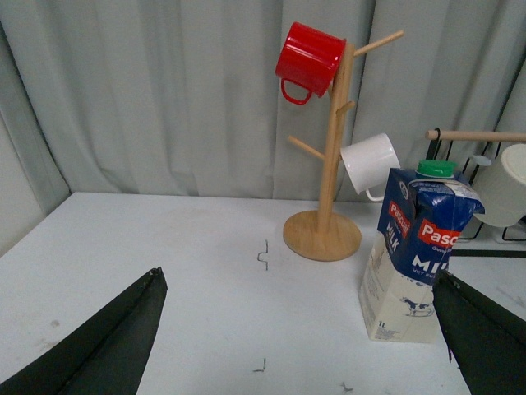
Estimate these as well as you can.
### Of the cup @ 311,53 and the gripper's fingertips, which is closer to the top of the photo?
the cup @ 311,53

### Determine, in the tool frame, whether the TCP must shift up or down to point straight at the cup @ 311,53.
up

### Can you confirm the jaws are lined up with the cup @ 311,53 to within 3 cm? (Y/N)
N

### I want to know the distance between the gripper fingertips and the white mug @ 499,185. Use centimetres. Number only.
44.8

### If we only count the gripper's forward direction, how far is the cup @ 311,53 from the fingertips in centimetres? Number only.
32.6

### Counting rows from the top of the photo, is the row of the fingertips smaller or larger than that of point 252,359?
smaller

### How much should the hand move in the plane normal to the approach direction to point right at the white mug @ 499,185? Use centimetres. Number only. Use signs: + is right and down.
30.4, 12.6

